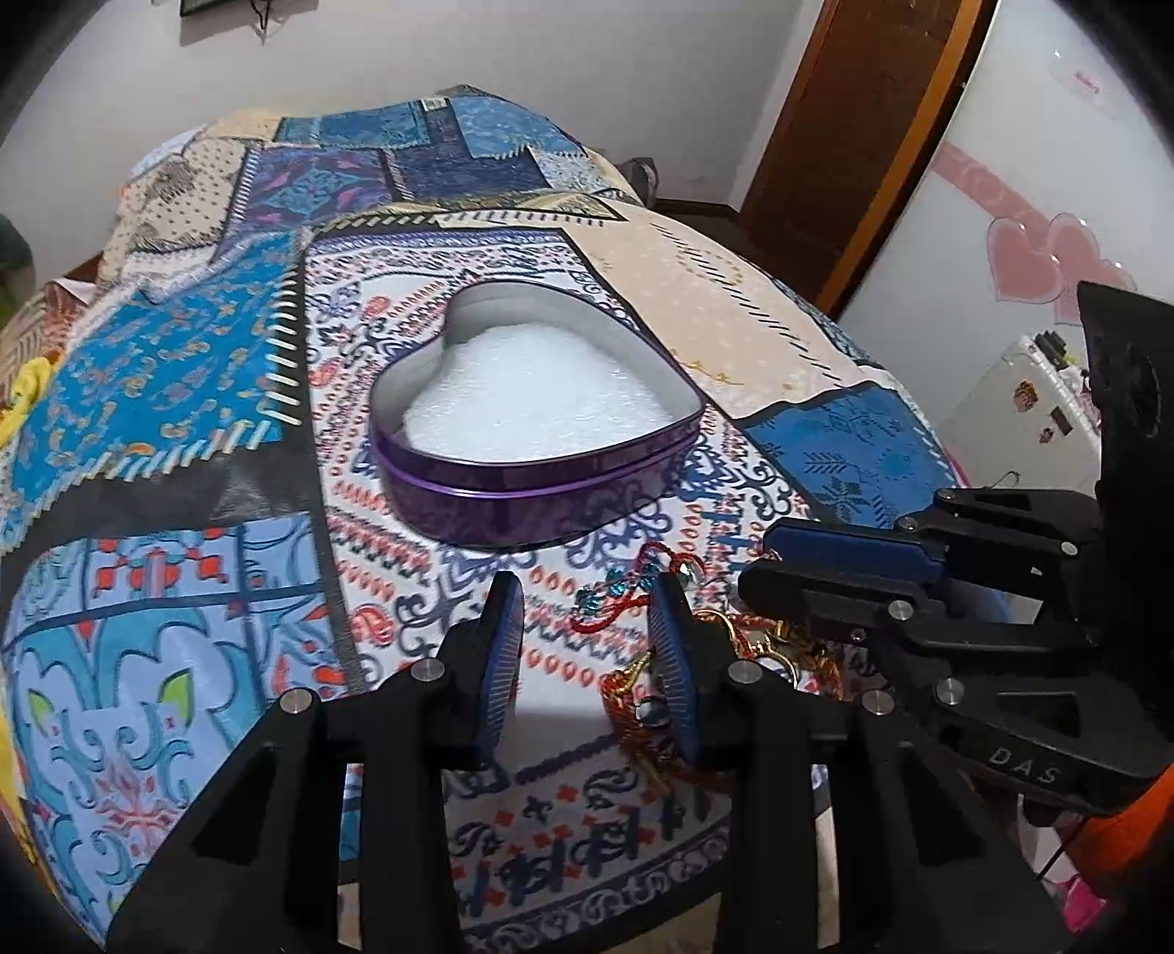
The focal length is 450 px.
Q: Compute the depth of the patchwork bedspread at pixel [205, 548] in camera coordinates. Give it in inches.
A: ~4.2 in
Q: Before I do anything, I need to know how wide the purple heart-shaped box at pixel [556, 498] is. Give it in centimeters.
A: ~8.9 cm
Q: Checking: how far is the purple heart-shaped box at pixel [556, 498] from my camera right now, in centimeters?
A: ~12.1 cm
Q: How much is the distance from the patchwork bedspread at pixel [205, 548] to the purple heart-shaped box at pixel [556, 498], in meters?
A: ~0.119 m
